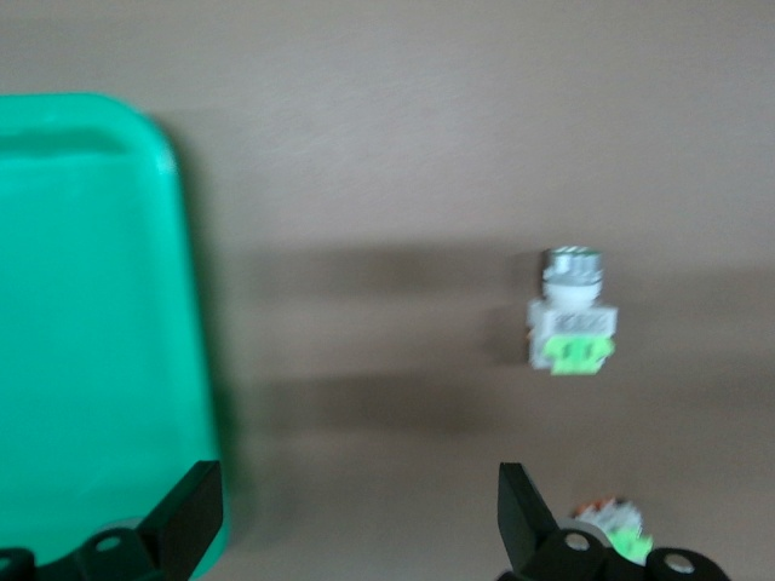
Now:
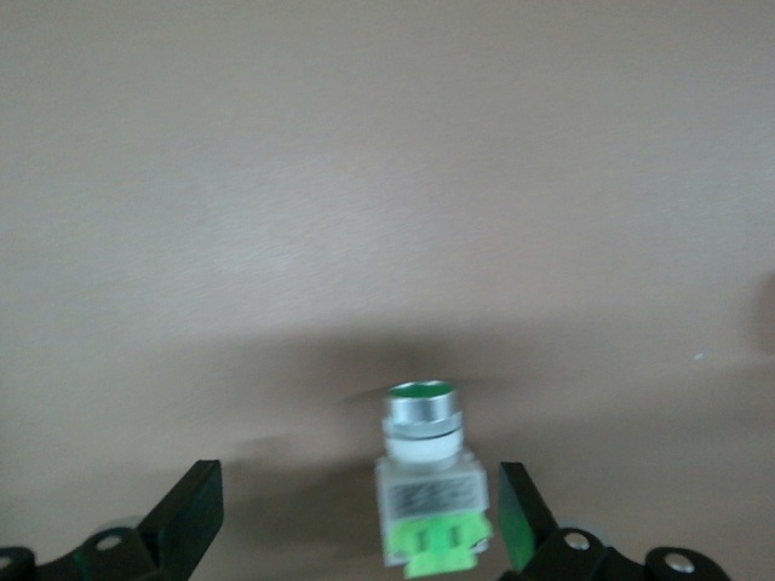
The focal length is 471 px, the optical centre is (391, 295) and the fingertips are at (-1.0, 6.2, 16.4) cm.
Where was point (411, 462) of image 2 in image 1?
[565, 299]
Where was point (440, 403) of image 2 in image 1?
[591, 261]
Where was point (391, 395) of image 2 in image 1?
[556, 253]
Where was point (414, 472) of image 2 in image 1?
[567, 306]
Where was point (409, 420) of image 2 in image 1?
[568, 271]
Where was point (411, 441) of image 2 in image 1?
[564, 286]
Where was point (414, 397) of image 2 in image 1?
[574, 256]
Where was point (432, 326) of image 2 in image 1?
[583, 208]
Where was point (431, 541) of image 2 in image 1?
[572, 352]
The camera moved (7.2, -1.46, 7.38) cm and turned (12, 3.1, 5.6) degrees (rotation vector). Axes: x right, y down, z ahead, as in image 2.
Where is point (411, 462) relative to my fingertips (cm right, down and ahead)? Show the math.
Same point in image 1: (565, 299)
Lens distortion: small
With the camera's turn undone = (565, 299) rotated by (-12, -3.1, -5.6) degrees = (544, 382)
Parallax in x = 544 - 411 = 133 px
Pixels from centre = 544 - 391 = 153 px
Depth = (focal length · move right - pixels from centre · move ahead) / parallax = (471 · 7.2 - 153 · 7.38) / 133 = (3391.2 - 1129.14) / 133 = 2262.06 / 133 = 17.0 cm
Right of the camera = (x - centre x) · depth / focal length = (411 - 391) · 17.0 / 471 = 0.7 cm
Down from the camera = (y - centre y) · depth / focal length = (462 - 295) · 17.0 / 471 = 6.0 cm
Offset = (right, down, depth) - fingertips = (0.7, 6.0, 17.0) - (-1.0, 6.2, 16.4) = (1.7, -0.2, 0.6) cm
Is that point where the fingertips would close? maybe
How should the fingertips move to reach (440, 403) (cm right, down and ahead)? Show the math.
Same point in image 1: (591, 261)
Lens distortion: small
With the camera's turn undone = (591, 261) rotated by (-12, -3.1, -5.6) degrees = (563, 342)
Parallax in x = 563 - 440 = 123 px
Pixels from centre = 563 - 391 = 172 px
Depth = (focal length · move right - pixels from centre · move ahead) / parallax = (471 · 7.2 - 172 · 7.38) / 123 = (3391.2 - 1269.36) / 123 = 2121.84 / 123 = 17.3 cm
Right of the camera = (x - centre x) · depth / focal length = (440 - 391) · 17.3 / 471 = 1.8 cm
Down from the camera = (y - centre y) · depth / focal length = (403 - 295) · 17.3 / 471 = 4.0 cm
Offset = (right, down, depth) - fingertips = (1.8, 4.0, 17.3) - (-1.0, 6.2, 16.4) = (2.8, -2.2, 0.9) cm
Is that point where the fingertips would close? no
